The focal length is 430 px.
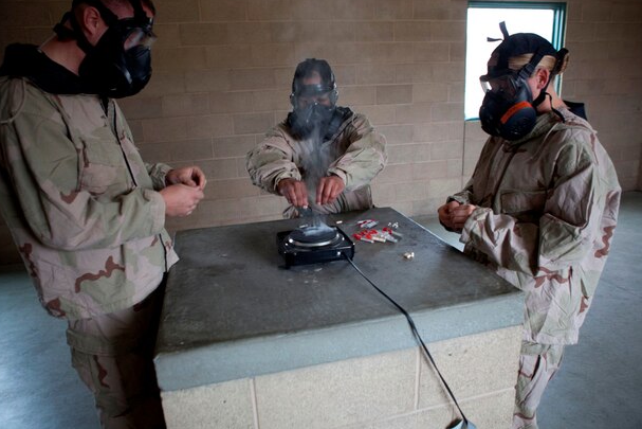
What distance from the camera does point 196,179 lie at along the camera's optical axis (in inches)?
55.8

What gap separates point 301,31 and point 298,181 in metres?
2.78

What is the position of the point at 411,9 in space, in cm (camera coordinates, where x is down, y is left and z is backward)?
(-197, -88, -413)

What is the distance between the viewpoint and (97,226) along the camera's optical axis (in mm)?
1018

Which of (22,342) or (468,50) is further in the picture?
(468,50)

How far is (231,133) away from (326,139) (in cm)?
215

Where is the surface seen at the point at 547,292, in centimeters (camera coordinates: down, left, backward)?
(24, -70, -132)

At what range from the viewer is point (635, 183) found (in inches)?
212

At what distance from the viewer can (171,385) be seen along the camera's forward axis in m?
0.89

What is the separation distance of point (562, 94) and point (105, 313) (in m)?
5.08

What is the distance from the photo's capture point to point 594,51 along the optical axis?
477 centimetres

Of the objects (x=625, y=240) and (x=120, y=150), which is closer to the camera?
(x=120, y=150)

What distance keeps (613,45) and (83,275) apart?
5.80 metres

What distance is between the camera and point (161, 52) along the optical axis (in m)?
3.68

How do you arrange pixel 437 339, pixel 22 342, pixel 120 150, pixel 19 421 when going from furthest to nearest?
pixel 22 342 → pixel 19 421 → pixel 120 150 → pixel 437 339

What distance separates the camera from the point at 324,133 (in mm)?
2031

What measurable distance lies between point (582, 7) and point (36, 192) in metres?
5.46

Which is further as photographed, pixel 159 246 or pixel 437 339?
pixel 159 246

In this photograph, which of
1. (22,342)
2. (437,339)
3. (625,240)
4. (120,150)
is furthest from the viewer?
(625,240)

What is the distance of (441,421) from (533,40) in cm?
116

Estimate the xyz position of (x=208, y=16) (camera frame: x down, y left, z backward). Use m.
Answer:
(-1.70, 0.96, -3.71)

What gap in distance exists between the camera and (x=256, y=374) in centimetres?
93

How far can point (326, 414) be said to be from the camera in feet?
3.33
